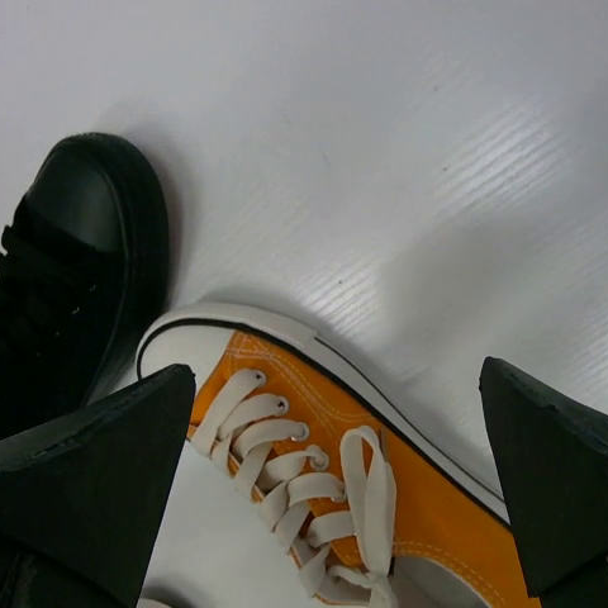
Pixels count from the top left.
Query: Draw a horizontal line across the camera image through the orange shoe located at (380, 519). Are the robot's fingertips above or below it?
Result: Above
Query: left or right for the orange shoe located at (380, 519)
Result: Right
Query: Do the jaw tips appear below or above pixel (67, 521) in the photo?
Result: Above
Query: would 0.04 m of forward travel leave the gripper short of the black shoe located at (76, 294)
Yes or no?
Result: Yes
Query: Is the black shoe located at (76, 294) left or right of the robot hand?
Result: Left
